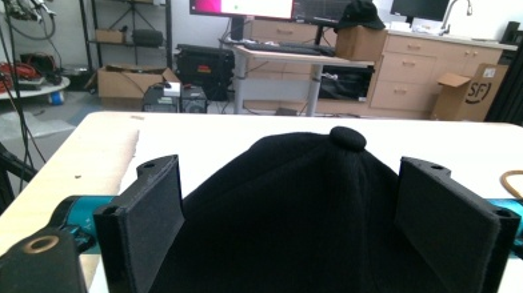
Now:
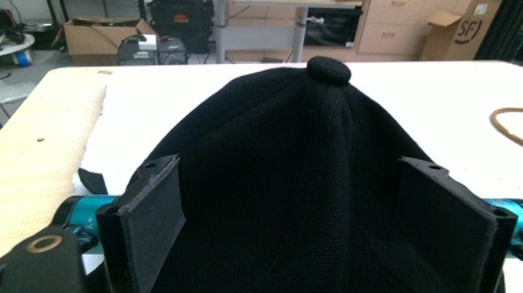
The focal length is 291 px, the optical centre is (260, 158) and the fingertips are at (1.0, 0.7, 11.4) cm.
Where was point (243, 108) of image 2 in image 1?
[274, 164]
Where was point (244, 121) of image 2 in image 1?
[272, 175]
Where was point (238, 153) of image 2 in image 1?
[265, 203]
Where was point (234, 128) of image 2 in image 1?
[263, 180]
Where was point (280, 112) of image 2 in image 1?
[303, 169]
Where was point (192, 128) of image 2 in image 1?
[229, 178]
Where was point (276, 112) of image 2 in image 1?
[300, 169]
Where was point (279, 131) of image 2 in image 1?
[302, 185]
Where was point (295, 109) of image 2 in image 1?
[316, 168]
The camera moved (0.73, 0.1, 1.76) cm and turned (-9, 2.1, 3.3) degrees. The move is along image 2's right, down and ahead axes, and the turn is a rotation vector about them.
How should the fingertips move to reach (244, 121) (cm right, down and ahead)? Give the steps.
Same point in image 1: (272, 175)
Lens distortion: small
Corrected for the turn = (272, 175) rotated by (9, -2.1, -3.3) degrees = (261, 129)
Disparity in x = 261 − 244 = 17 px
Pixels from centre = 261 − 260 = 1 px
Depth = (focal length × move right − pixels from centre × move ahead) / disparity = (291 × 0.73 − 1 × 1.76) / 17 = (212.43 − 1.76) / 17 = 210.67 / 17 = 12.4 cm
Right of the camera = (x − centre x) × depth / focal length = (244 − 260) × 12.4 / 291 = -0.7 cm
Down from the camera = (y − centre y) × depth / focal length = (121 − 158) × 12.4 / 291 = -1.6 cm
From the fingertips = (right, down, depth) − fingertips = (-0.7, -1.6, 12.4) − (1.0, 0.7, 11.4) = (-1.7, -2.3, 1.0) cm
Between the fingers? no
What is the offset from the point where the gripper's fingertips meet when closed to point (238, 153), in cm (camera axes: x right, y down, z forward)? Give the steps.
Same point in image 1: (265, 203)
Lens distortion: small
Corrected for the turn = (265, 203) rotated by (9, -2.1, -3.3) degrees = (256, 157)
Disparity in x = 256 − 238 = 18 px
Pixels from centre = 256 − 260 = -4 px
Depth = (focal length × move right − pixels from centre × move ahead) / disparity = (291 × 0.73 − (-4) × 1.76) / 18 = (212.43 − (-7.04)) / 18 = 219.47 / 18 = 12.2 cm
Right of the camera = (x − centre x) × depth / focal length = (238 − 260) × 12.2 / 291 = -0.9 cm
Down from the camera = (y − centre y) × depth / focal length = (153 − 158) × 12.2 / 291 = -0.2 cm
From the fingertips = (right, down, depth) − fingertips = (-0.9, -0.2, 12.2) − (1.0, 0.7, 11.4) = (-1.9, -0.9, 0.8) cm
Between the fingers? maybe
